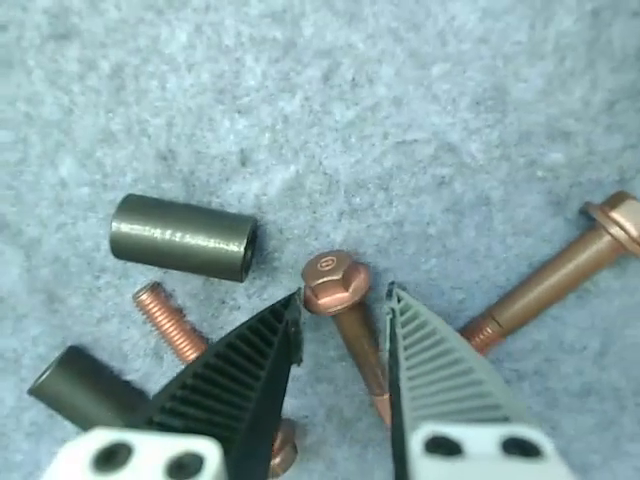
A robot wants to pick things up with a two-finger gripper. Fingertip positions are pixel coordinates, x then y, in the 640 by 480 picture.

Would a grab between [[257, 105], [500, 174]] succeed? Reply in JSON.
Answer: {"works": false, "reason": "misses"}

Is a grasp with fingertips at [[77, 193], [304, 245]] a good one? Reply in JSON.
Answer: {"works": true}

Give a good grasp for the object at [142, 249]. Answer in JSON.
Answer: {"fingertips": [[187, 292], [197, 157]]}

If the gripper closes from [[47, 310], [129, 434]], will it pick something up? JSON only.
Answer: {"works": true}

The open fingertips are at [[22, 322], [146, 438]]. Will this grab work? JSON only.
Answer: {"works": true}

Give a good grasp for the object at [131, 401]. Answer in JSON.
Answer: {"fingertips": [[54, 416], [126, 339]]}

